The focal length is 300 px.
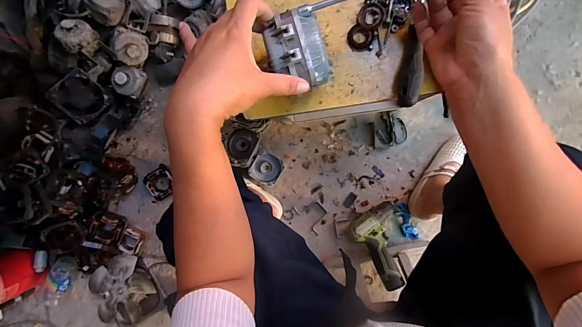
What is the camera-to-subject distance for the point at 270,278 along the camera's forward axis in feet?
1.300

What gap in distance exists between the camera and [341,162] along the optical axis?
83.5 centimetres

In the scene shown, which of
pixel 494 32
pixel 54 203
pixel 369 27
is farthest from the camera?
pixel 54 203

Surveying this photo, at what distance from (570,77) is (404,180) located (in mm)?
492

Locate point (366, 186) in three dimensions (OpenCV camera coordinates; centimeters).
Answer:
(20.7, 6.4, 83.2)

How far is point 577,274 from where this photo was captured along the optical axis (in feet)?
0.932

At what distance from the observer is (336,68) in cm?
40.0

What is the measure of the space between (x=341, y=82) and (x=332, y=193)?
0.488 metres

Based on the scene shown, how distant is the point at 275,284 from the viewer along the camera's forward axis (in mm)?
402

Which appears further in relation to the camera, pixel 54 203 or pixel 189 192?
pixel 54 203

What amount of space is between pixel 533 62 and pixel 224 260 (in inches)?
36.77

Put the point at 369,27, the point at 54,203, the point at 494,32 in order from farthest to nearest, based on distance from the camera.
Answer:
the point at 54,203 > the point at 369,27 > the point at 494,32

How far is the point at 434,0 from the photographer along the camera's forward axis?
0.336 metres

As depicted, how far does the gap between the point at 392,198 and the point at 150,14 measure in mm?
802

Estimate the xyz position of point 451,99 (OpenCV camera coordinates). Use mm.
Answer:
(160, -63, 302)

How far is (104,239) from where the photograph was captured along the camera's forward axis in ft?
2.701

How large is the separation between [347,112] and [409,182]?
0.865ft

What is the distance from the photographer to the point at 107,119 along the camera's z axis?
75.8 cm

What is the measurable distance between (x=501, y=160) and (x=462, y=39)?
0.389ft

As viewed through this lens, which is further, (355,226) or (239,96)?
(355,226)

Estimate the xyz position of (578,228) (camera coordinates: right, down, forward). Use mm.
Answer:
(261, 59, 274)

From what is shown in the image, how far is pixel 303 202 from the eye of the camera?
2.805 feet

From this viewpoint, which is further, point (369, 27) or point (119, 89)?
point (119, 89)
